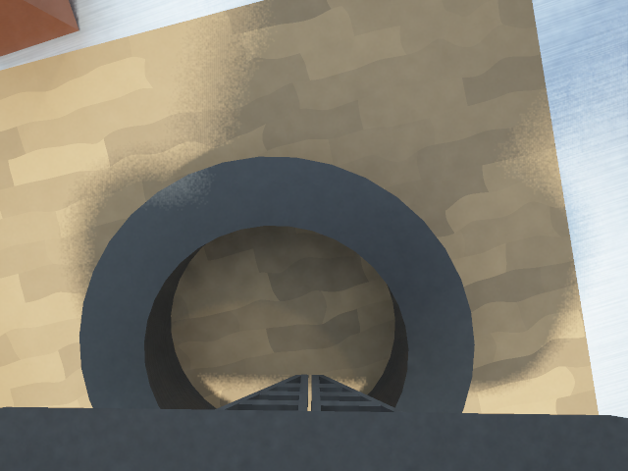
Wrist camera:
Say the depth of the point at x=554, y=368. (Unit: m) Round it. approximately 0.16 m
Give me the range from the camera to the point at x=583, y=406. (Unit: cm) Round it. approximately 16 cm
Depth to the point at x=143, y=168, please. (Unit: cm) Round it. approximately 15 cm
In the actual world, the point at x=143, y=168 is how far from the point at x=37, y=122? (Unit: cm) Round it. approximately 4 cm
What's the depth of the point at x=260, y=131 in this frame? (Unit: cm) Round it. approximately 15 cm
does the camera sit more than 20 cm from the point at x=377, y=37 no
